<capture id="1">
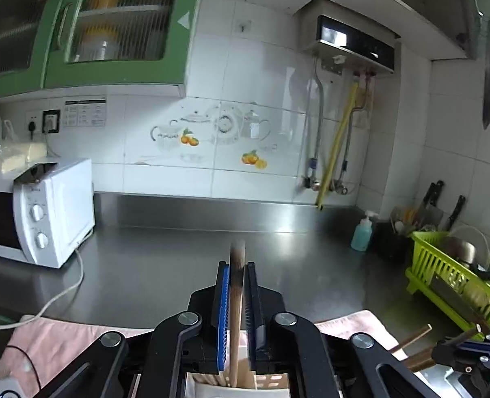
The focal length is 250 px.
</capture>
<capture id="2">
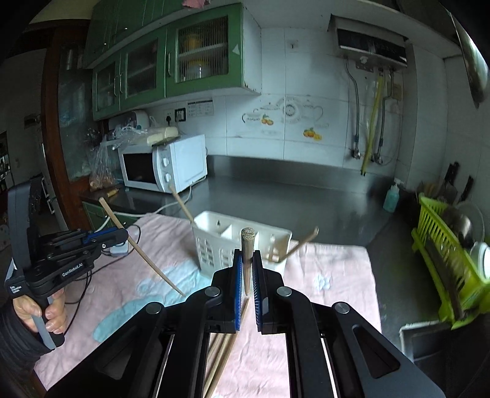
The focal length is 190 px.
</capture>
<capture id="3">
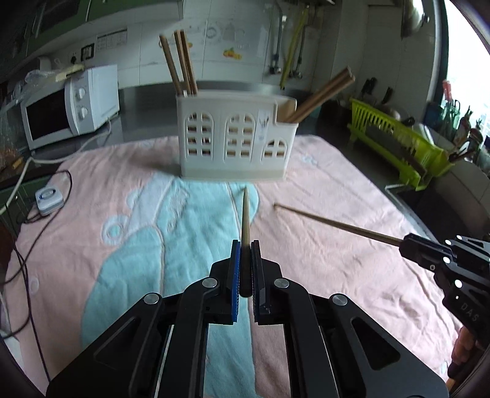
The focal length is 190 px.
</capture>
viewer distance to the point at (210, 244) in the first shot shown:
829 mm.
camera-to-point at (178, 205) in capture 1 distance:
888 mm.
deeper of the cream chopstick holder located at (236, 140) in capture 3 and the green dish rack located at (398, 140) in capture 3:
The green dish rack.
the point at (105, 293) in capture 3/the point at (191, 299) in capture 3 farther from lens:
The point at (105, 293) in capture 3.
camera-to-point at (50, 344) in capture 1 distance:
286 mm.
